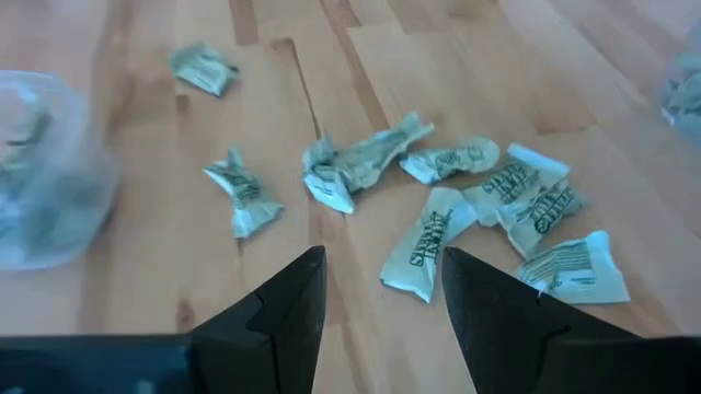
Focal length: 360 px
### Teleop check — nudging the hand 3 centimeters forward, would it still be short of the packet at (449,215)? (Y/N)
Y.

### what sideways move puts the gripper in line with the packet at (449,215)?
For the packet at (449,215): 1.5 inches right.

